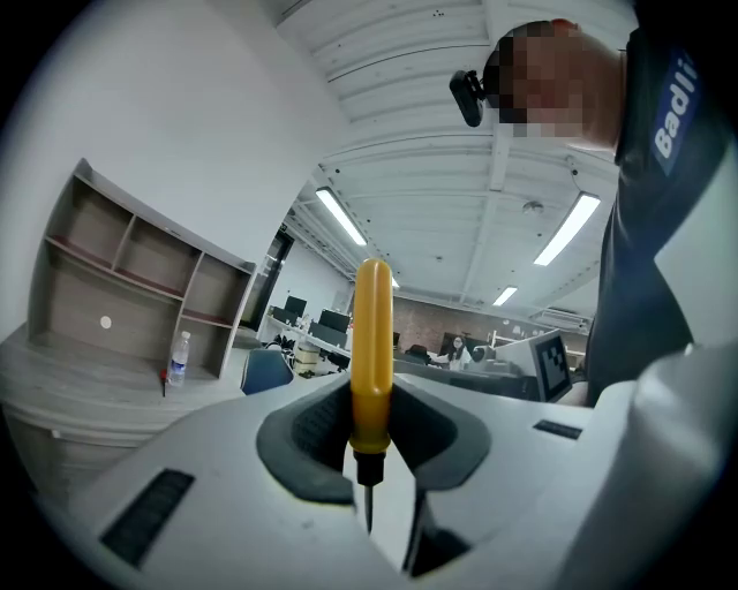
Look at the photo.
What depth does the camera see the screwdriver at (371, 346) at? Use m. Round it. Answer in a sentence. The distance from the camera to the screwdriver at (371, 346) is 0.1 m.
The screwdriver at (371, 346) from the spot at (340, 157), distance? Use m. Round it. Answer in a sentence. distance from the screwdriver at (371, 346) to the spot at (340, 157) is roughly 2.3 m
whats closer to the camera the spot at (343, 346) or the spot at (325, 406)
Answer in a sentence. Of the spot at (343, 346) and the spot at (325, 406), the one in front from the camera's view is the spot at (325, 406).
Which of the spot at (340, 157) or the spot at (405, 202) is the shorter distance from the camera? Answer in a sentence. When the spot at (340, 157) and the spot at (405, 202) are compared by distance to the camera, the closer is the spot at (340, 157).
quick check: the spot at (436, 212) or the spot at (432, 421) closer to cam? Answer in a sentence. From the camera's viewpoint, the closer of the spot at (436, 212) and the spot at (432, 421) is the spot at (432, 421).
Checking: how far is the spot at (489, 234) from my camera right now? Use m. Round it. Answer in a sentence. Relative to the camera, the spot at (489, 234) sits at a depth of 2.1 m.
